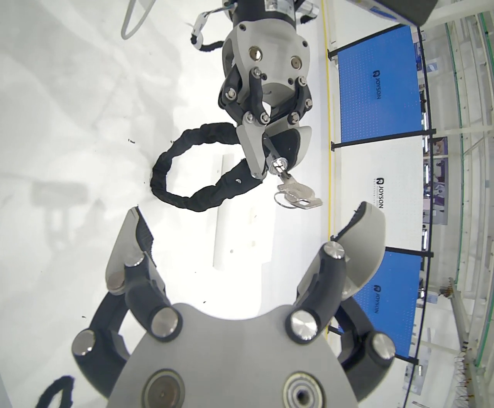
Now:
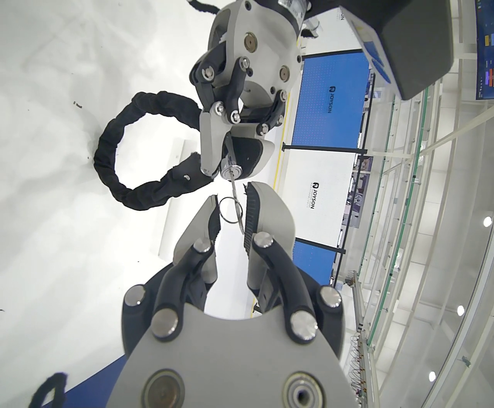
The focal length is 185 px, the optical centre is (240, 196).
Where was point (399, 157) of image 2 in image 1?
[479, 131]
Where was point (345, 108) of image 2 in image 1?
[397, 89]
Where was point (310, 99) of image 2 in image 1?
[353, 91]
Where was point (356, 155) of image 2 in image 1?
[425, 139]
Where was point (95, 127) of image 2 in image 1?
[148, 159]
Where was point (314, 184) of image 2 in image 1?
[378, 180]
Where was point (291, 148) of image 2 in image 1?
[342, 146]
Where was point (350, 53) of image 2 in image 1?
[388, 31]
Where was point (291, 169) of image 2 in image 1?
[346, 168]
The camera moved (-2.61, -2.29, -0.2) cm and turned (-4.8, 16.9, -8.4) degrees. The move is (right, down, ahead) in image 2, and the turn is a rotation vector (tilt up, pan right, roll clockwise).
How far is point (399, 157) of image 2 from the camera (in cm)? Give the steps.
Match in image 1: (479, 131)
Lens distortion: too large to triangulate
Depth by eye ≈ 420.2 cm
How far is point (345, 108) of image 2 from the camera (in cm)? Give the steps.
Match in image 1: (397, 89)
Lens distortion: too large to triangulate
Depth by eye ≈ 303.0 cm
